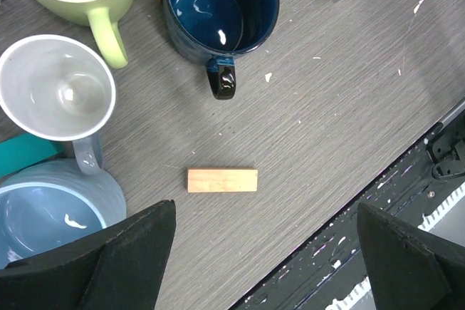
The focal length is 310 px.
Gripper stays still; the white cup at pixel (54, 85) moves. Left or right in the image to align?
A: left
B: right
Answer:
B
Should the teal block at pixel (14, 155) go left or right, in this view, to end up in line with the gripper?
A: left
B: right
Answer:
B
would the gripper's fingertips end up beyond the white cup at pixel (54, 85) after going 7.1 cm forward?
A: Yes
B: No
Answer:
B
Compared to the white cup at pixel (54, 85), is the teal block at pixel (14, 155) down or up on screen?
A: up
B: down
Answer:
B
If the camera-carrying gripper advances 10 cm, do the fingertips travel past the point even with the teal block at pixel (14, 155)?
A: Yes
B: No
Answer:
A
